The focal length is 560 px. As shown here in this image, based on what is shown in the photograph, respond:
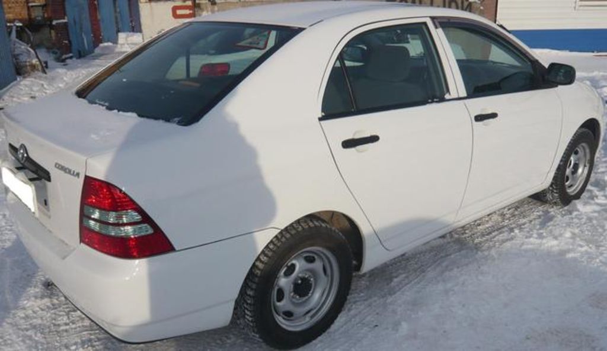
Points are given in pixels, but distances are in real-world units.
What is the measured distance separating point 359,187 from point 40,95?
29.8 feet

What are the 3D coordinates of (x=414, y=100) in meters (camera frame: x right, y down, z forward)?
(0.62, -0.42, 3.19)

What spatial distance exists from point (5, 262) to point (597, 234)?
418 cm

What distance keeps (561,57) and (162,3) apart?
9.98 m

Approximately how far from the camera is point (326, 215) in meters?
2.88

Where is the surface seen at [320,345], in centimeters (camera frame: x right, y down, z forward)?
(9, 89, 295)

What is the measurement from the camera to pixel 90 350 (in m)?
2.91

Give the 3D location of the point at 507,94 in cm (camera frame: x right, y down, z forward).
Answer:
(134, -53, 372)

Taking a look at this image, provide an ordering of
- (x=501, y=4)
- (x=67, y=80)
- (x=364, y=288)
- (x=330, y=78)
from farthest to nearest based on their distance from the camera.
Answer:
(x=501, y=4) → (x=67, y=80) → (x=364, y=288) → (x=330, y=78)

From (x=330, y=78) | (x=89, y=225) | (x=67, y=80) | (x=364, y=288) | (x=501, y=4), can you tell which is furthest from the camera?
(x=501, y=4)

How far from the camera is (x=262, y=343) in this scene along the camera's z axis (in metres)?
2.91

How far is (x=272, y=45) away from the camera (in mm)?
2826

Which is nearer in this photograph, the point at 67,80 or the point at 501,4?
the point at 67,80

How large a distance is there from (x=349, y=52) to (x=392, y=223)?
95 cm

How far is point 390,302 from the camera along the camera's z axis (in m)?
3.32

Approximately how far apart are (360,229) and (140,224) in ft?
3.90

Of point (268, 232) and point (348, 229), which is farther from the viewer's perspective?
point (348, 229)

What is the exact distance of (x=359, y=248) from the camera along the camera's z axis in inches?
121

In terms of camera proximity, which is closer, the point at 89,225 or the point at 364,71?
the point at 89,225

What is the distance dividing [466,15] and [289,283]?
212 centimetres

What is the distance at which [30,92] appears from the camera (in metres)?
10.4

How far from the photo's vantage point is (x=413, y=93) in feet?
10.6

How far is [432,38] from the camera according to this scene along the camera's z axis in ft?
11.0
